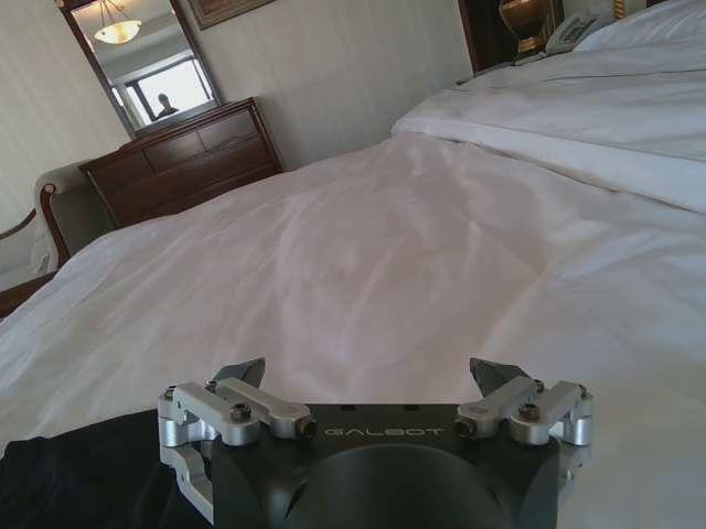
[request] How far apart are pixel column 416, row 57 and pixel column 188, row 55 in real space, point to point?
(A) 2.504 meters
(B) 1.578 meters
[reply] (B)
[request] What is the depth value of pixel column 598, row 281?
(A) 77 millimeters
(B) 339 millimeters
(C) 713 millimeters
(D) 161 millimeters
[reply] (B)
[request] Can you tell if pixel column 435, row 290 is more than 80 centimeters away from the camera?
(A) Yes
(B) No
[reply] (B)
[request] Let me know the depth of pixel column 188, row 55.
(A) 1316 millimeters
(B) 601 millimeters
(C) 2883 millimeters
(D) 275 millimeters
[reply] (C)
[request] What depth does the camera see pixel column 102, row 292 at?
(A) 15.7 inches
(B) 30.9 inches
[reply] (B)
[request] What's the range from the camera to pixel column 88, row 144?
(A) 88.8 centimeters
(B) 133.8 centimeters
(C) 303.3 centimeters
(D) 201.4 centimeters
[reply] (C)
